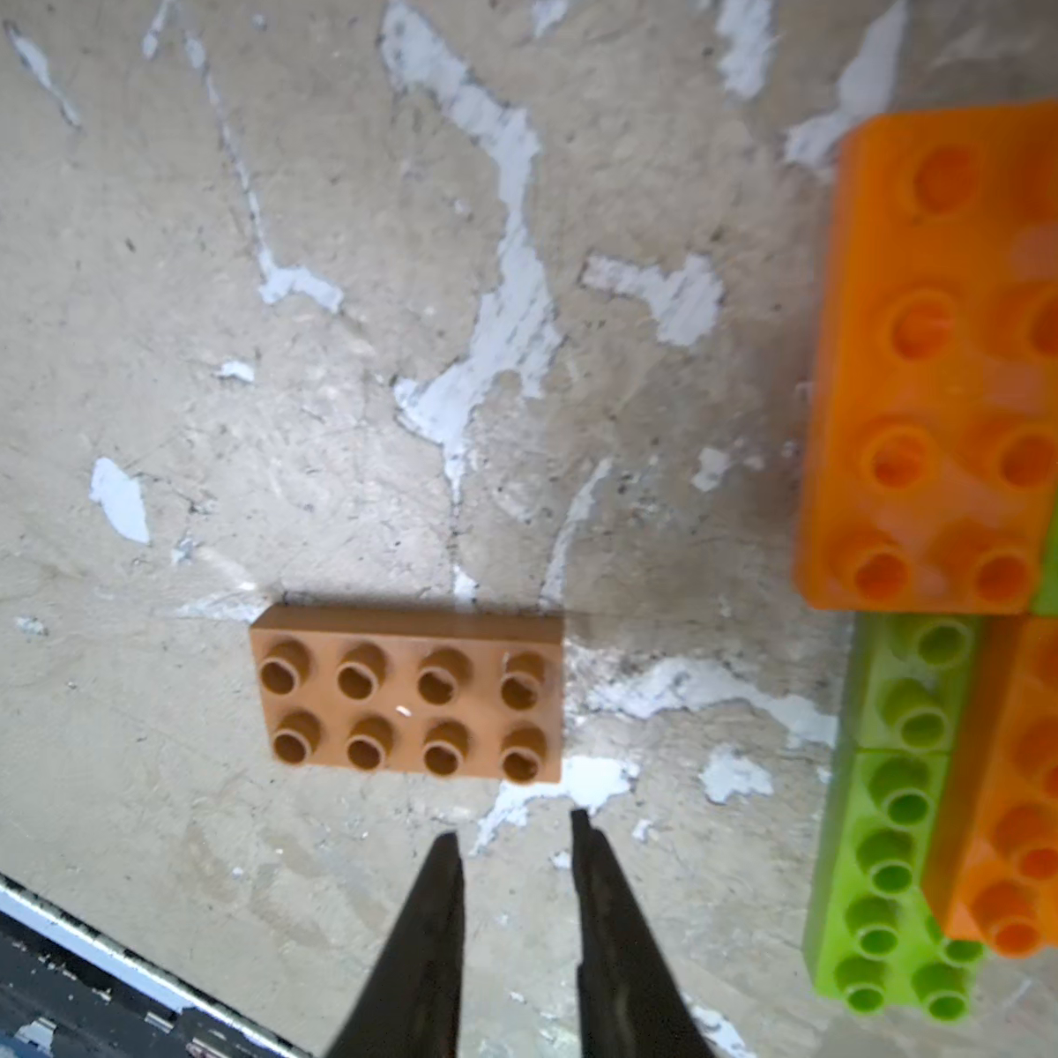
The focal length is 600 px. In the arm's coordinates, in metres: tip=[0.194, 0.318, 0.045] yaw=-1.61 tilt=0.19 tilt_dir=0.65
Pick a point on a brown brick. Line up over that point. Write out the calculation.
Brown brick: at (408, 700)
Spot straight below the gripper: (532, 755)
Offset right in the image ≈ -0.025 m
Offset up in the image ≈ 0.009 m
Image right, in the arm's axes = (cos(yaw), sin(yaw)) = (cos(-1.61), sin(-1.61)) = (-0.039, -0.999)
Image up, in the arm's axes = (-sin(yaw), cos(yaw)) = (0.999, -0.039)
Move = offset right * image right + offset up * image up = -0.025 * (-0.039, -0.999) + 0.009 * (0.999, -0.039) = (0.010, 0.025) m
New position = tip + move = (0.194, 0.318) + (0.010, 0.025) = (0.204, 0.343) m
Distance to move = sqrt(0.010^2 + 0.025^2) = 0.027 m
Lined up before the move (within 0.02 m)? 0.027 >= 0.02, so no
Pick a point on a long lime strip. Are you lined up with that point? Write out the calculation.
Long lime strip: at (889, 825)
Spot straight below the gripper: (532, 755)
Offset right in the image ≈ 0.067 m
Offset up in the image ≈ -0.006 m
Image right, in the arm's axes = (cos(yaw), sin(yaw)) = (cos(-1.61), sin(-1.61)) = (-0.039, -0.999)
Image up, in the arm's axes = (-sin(yaw), cos(yaw)) = (0.999, -0.039)
Move = offset right * image right + offset up * image up = 0.067 * (-0.039, -0.999) + (-0.006) * (0.999, -0.039) = (-0.009, -0.067) m
New position = tip + move = (0.194, 0.318) + (-0.009, -0.067) = (0.185, 0.251) m
Distance to move = sqrt((-0.009)^2 + (-0.067)^2) = 0.068 m
Lined up (within 0.02 m)? 0.068 >= 0.02, so no
